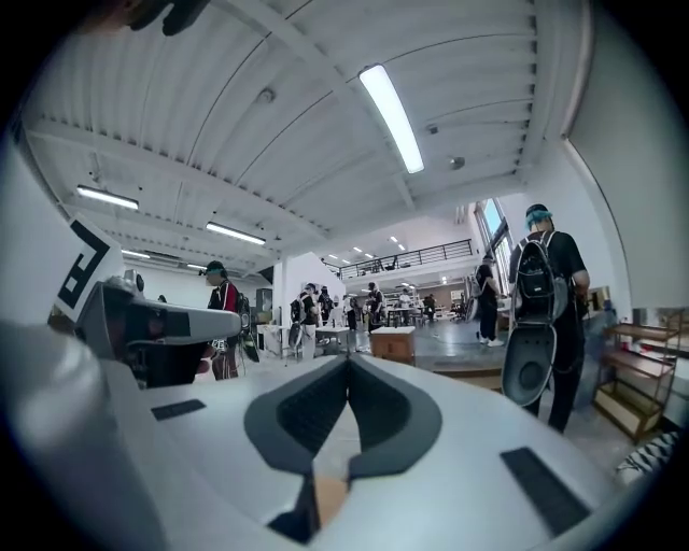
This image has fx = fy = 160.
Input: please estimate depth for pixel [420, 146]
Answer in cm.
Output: 150.9 cm
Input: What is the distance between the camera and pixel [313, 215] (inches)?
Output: 112.4 in
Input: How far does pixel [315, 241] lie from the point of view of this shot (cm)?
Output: 361.8 cm
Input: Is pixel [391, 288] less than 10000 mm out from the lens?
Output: yes
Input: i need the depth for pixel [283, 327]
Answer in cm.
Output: 362.7 cm
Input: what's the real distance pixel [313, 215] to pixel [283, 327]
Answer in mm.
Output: 2626 mm
